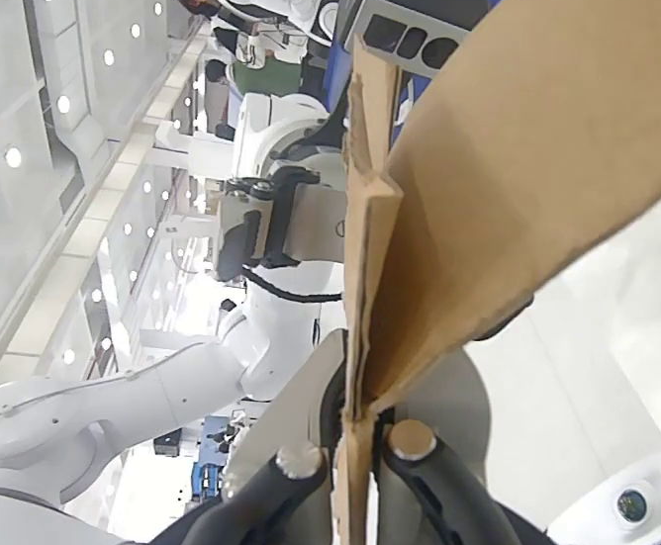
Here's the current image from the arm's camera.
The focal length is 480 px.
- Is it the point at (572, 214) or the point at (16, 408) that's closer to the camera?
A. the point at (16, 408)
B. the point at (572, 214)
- B
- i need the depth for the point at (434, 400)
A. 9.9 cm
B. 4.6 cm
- A
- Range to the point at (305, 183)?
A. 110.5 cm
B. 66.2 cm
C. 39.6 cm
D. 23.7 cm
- D
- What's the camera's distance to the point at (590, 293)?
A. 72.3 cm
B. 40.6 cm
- B
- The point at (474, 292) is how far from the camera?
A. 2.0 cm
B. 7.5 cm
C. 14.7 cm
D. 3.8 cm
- B
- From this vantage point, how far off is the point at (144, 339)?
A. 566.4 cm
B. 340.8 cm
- A
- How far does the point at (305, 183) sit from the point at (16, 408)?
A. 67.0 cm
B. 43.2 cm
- B
